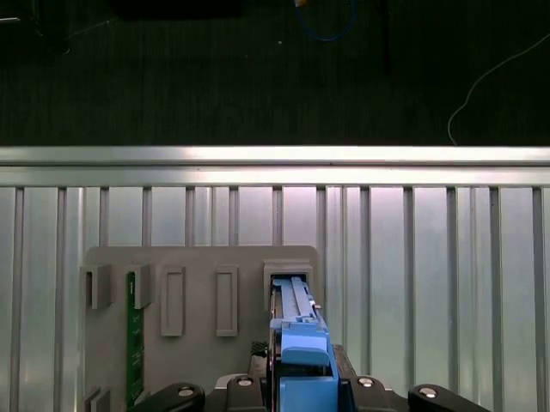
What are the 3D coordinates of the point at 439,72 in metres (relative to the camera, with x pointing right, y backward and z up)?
(0.540, -1.108, 0.454)

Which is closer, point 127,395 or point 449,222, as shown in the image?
point 127,395

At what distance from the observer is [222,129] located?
3.630 feet

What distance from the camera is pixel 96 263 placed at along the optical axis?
29.7 centimetres

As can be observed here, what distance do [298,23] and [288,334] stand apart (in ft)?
3.887

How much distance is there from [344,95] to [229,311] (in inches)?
38.32

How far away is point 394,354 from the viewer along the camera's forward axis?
30.7cm

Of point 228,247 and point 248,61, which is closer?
point 228,247

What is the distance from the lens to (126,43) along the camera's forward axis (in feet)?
3.646

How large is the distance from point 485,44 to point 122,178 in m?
1.272

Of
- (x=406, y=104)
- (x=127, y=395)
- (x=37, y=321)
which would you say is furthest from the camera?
(x=406, y=104)

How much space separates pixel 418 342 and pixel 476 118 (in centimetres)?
104.5

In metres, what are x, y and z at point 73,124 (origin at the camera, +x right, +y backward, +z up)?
(-0.664, -1.108, 0.281)

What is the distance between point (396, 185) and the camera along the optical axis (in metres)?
0.310

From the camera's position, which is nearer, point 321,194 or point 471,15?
point 321,194

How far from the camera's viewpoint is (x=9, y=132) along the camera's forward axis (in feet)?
3.640

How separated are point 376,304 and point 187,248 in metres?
0.177

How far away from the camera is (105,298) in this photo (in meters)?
0.286

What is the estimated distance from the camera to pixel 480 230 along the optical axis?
308 mm

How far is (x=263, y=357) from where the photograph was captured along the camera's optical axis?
133mm

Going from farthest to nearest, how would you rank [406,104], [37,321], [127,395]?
[406,104] > [37,321] > [127,395]

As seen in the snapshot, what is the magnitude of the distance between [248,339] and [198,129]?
924 millimetres

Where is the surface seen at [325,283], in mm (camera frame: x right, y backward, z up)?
(45, -307, -66)
